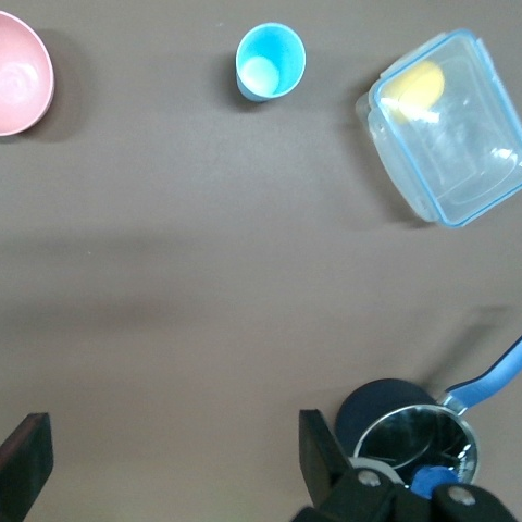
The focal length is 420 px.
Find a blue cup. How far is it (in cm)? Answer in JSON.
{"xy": [271, 54], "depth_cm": 51.7}
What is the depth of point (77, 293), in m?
0.58
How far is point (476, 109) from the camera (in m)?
0.50
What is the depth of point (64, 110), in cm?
53.5
